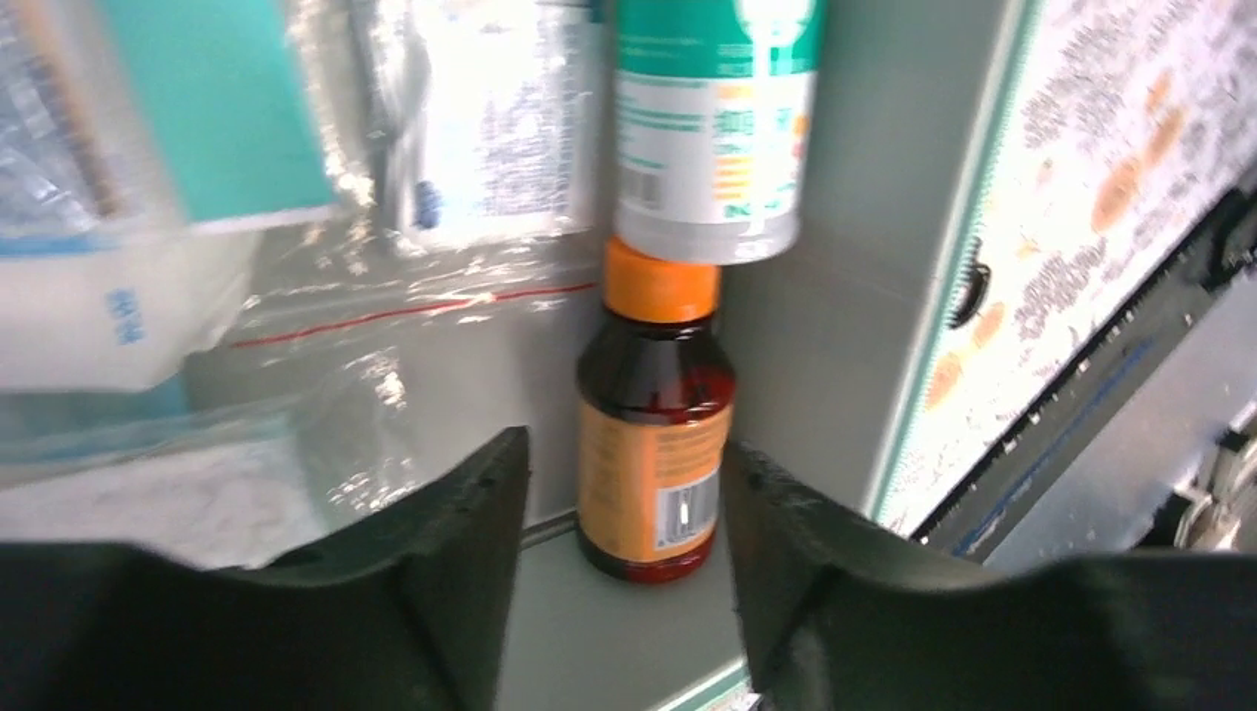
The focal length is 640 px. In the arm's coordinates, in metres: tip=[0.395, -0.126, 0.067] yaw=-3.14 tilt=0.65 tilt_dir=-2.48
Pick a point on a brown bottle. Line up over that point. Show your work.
Brown bottle: pixel (652, 445)
Spot straight below the gripper: (573, 394)
Offset right in the image ≈ 0.014 m
Offset up in the image ≈ -0.011 m
Image right, in the arm's axes = (cos(yaw), sin(yaw)) = (cos(-3.14), sin(-3.14)) = (-1.000, -0.002)
Image up, in the arm's axes = (-sin(yaw), cos(yaw)) = (0.002, -1.000)
Move = offset right × image right + offset up × image up = 0.014 × (-1.000, -0.002) + (-0.011) × (0.002, -1.000) = (-0.014, 0.011) m
Target = tip + move = (0.395, -0.126) + (-0.014, 0.011) = (0.381, -0.115) m
Distance to move = √((-0.014)² + 0.011²) = 0.018 m
Lined up to begin with (within 0.02 m)? 0.018 < 0.02, so yes
